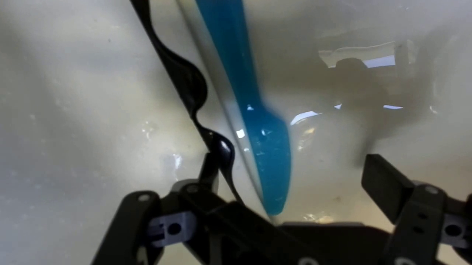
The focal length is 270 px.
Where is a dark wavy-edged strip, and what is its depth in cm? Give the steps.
Location: (187, 78)
Edge pixels: (183, 102), (207, 90)
Apparent size = √((207 − 183)² + (102 − 90)²) = 27 px
True size ≈ 1.5 cm
Distance from the camera = focal length × true size / apparent size = 270 × 1.5 / 27 = 15.0 cm
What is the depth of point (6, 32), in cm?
10.6
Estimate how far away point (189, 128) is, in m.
0.158
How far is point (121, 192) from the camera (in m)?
0.158
